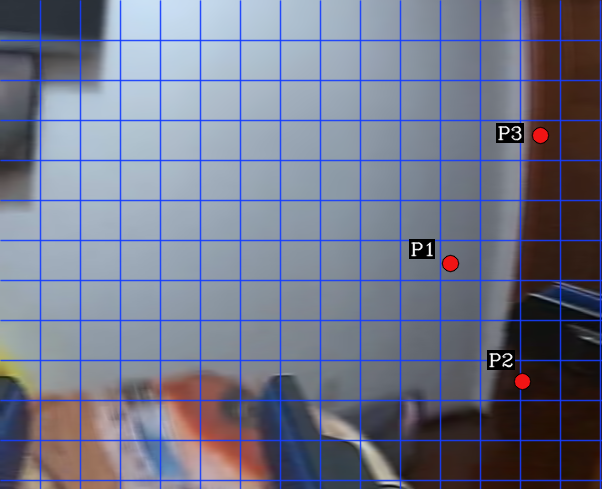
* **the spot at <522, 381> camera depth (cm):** 219
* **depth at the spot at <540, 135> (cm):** 217
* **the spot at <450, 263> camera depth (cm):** 221
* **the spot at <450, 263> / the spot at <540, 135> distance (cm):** 64
